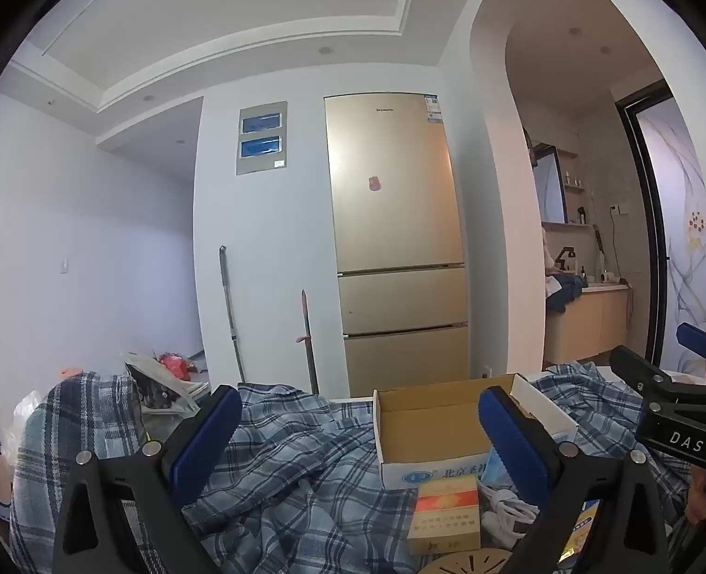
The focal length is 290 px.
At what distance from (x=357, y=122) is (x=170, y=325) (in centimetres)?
299.4

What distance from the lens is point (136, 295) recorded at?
7.687 feet

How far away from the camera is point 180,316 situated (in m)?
3.05

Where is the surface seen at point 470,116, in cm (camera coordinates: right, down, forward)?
(64.8, -97.2, 130.2)

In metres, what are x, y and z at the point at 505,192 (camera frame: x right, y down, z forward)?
(0.723, -0.462, 1.176)

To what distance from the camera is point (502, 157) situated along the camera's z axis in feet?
3.83

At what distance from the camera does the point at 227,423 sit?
88 millimetres

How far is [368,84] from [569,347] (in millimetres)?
2033

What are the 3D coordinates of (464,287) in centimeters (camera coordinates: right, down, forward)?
(45.6, -0.2, 111.5)

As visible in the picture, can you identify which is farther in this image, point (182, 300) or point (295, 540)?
point (182, 300)

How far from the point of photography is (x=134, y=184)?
2271 mm

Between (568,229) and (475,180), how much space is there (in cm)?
88.1

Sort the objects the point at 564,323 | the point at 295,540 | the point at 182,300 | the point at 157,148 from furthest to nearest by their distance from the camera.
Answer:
the point at 182,300 → the point at 157,148 → the point at 564,323 → the point at 295,540

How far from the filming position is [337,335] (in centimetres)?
163.4

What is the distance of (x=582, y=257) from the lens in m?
1.59

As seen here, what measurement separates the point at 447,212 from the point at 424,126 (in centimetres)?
40.9

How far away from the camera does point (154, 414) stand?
31.3cm

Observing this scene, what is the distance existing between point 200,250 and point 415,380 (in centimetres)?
145.3

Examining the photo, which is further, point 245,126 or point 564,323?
point 245,126

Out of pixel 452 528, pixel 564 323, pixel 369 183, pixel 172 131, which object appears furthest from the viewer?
pixel 172 131

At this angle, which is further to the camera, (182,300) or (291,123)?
(182,300)

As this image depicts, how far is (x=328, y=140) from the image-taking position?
1.09m

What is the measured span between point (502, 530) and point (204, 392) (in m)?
0.52
